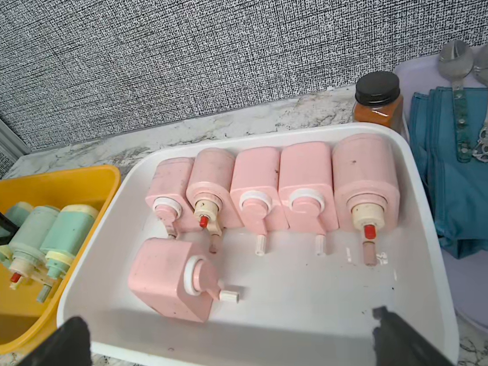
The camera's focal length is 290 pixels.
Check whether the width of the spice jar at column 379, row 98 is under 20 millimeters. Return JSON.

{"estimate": false}

